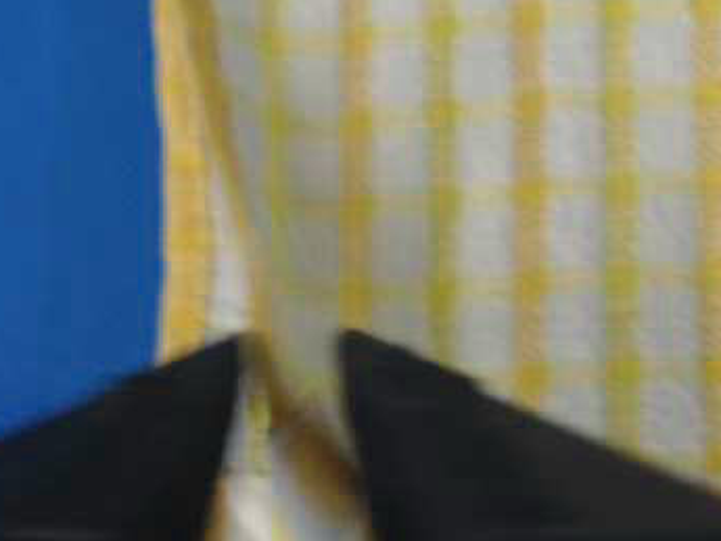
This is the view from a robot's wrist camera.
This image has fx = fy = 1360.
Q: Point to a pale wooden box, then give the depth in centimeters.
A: pale wooden box not visible
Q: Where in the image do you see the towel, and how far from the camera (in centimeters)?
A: (x=577, y=107), 18 cm
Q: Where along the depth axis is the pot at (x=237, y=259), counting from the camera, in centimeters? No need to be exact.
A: not in the image
